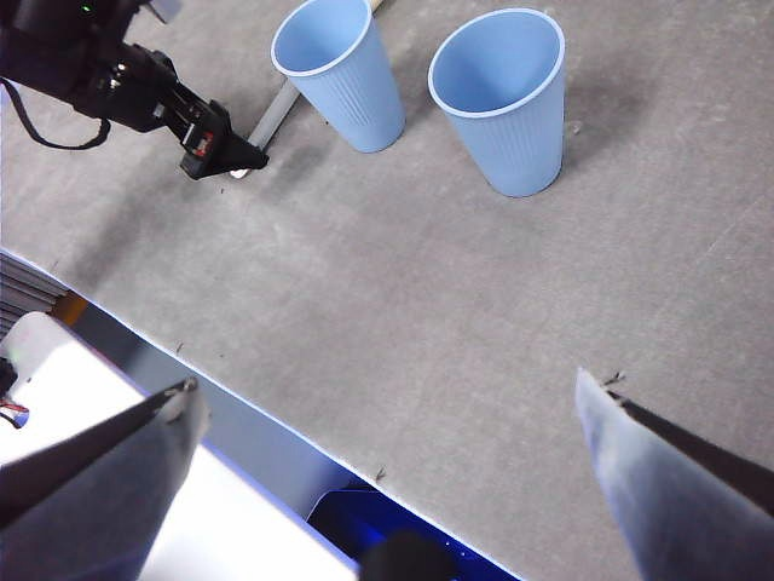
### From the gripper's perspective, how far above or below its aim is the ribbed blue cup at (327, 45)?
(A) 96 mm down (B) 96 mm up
(B)

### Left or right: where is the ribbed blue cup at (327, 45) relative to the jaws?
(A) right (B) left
(B)

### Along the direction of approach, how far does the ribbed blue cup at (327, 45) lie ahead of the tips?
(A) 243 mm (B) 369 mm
(B)

